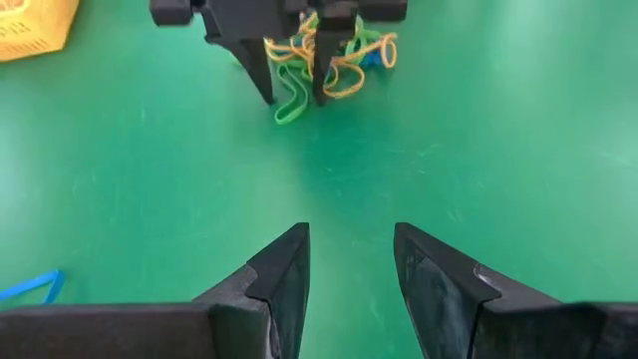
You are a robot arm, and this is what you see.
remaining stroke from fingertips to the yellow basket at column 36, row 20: 0.283 m
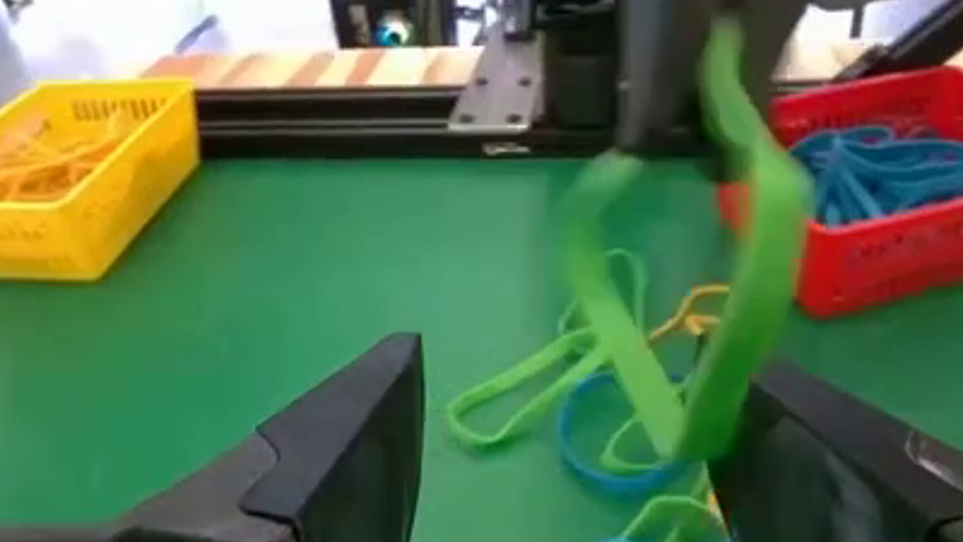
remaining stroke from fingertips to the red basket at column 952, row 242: 0.207 m
